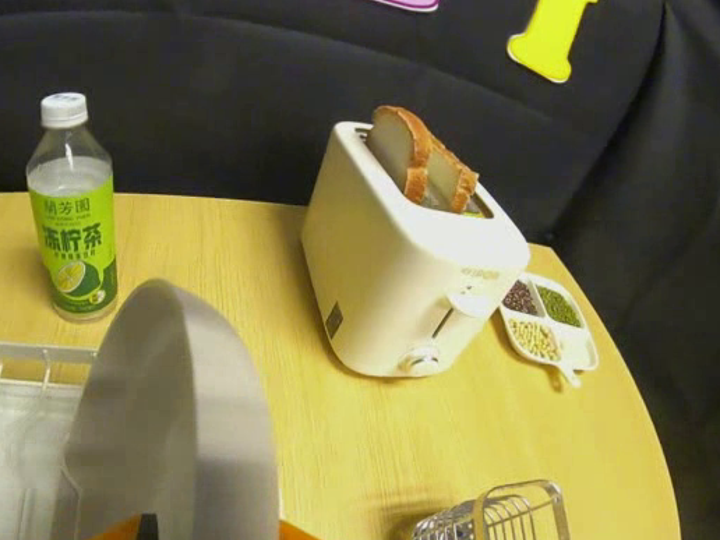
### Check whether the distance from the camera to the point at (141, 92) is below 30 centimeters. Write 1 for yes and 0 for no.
0

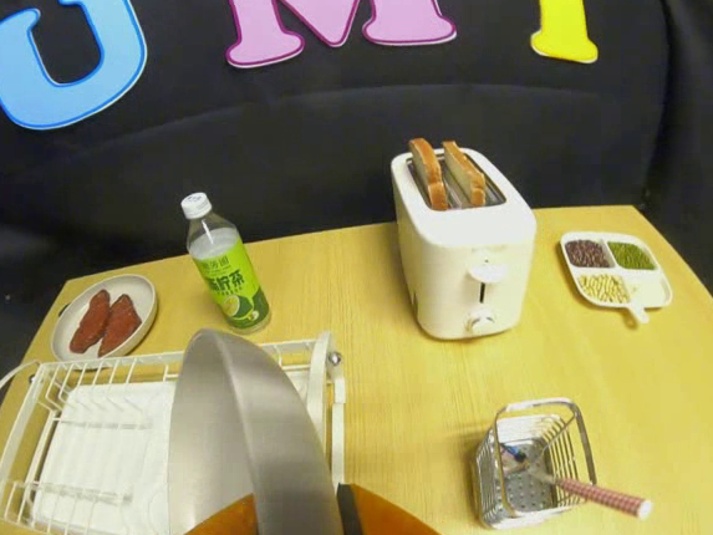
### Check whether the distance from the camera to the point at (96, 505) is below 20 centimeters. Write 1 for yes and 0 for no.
0

